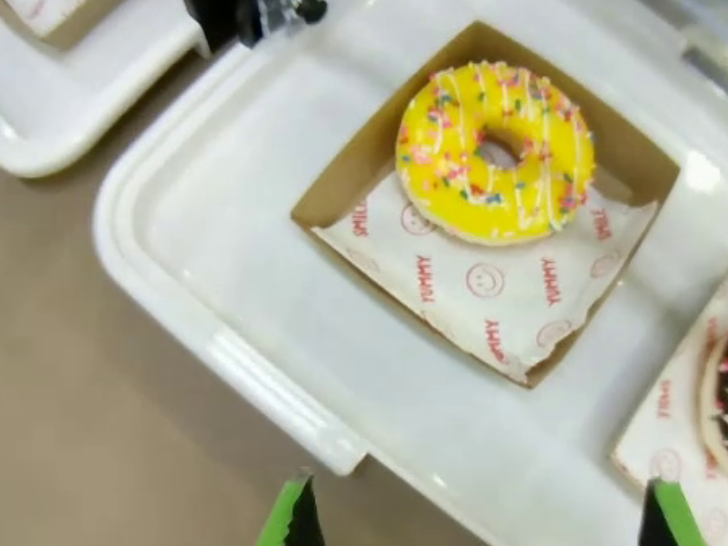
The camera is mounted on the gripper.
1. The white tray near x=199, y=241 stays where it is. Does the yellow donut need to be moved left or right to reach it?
Left.
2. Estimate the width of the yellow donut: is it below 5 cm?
No.
